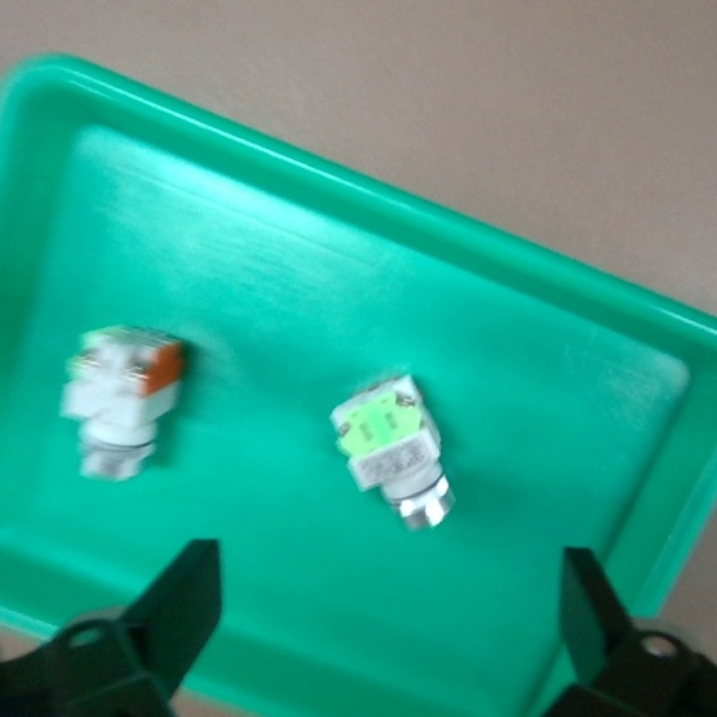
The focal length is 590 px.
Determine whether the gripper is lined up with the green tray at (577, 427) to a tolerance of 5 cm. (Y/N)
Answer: N
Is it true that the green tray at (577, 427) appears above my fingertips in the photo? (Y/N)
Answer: Y
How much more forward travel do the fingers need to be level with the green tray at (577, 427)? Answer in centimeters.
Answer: 11.5 cm
